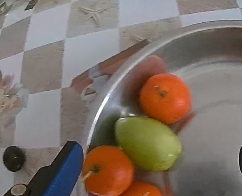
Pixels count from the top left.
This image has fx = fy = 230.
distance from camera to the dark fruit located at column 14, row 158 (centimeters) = 21.0
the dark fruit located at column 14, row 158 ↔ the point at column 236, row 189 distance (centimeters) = 21.0
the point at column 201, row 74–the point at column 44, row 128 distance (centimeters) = 16.7
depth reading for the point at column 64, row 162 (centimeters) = 9.8
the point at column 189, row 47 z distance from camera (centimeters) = 18.1
